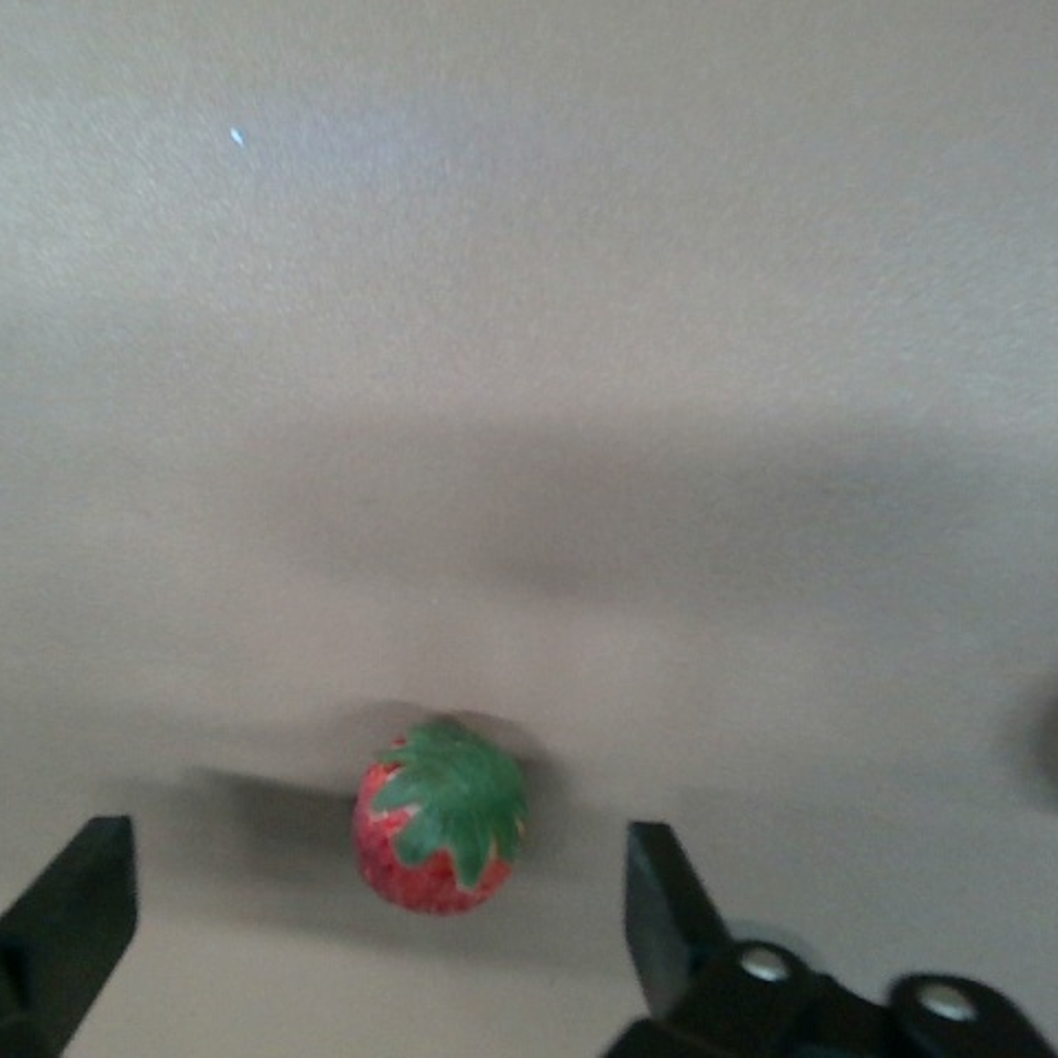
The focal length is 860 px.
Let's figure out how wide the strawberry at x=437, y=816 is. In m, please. About 0.029 meters.
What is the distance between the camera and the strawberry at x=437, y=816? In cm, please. About 14.2 centimeters.
